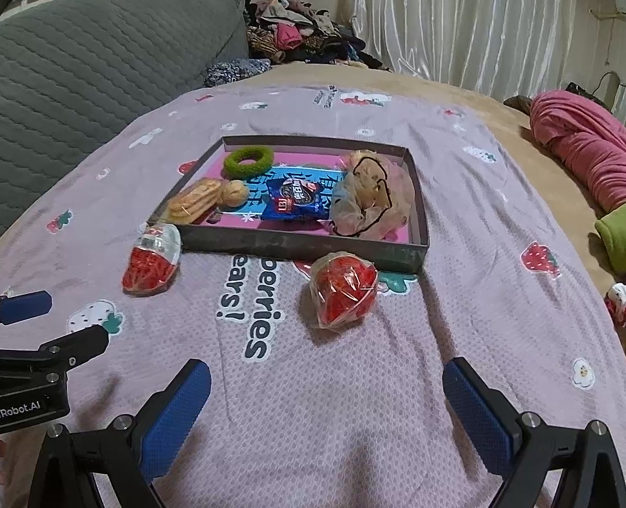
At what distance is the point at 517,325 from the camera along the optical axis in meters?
0.204

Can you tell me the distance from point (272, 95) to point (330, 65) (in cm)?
93.1

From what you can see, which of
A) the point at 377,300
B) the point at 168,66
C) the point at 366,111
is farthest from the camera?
the point at 168,66

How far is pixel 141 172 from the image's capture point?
41.8 cm

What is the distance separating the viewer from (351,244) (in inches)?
10.14

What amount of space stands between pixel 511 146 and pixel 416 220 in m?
0.548

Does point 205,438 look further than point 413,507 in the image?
Yes

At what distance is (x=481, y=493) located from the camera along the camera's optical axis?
0.109 metres

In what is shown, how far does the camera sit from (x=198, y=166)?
37.9 centimetres

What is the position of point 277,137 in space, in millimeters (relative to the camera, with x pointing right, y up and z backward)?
(-59, 190, -428)

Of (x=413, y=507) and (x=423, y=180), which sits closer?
(x=413, y=507)

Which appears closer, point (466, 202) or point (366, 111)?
point (466, 202)

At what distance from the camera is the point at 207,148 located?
46.7cm

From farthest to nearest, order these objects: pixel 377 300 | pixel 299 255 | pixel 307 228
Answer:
1. pixel 307 228
2. pixel 299 255
3. pixel 377 300

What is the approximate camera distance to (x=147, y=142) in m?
0.510

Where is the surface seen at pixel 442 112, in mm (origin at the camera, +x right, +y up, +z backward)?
(357, 411, -665)

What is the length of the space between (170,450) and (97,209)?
42.8cm

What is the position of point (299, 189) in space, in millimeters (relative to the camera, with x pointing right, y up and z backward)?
(-16, 73, -314)

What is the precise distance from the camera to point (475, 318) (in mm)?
213

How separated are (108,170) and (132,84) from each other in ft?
1.644

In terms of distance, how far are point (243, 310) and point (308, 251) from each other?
85mm

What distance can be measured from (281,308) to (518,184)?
18.64 inches

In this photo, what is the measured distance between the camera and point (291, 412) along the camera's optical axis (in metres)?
0.163
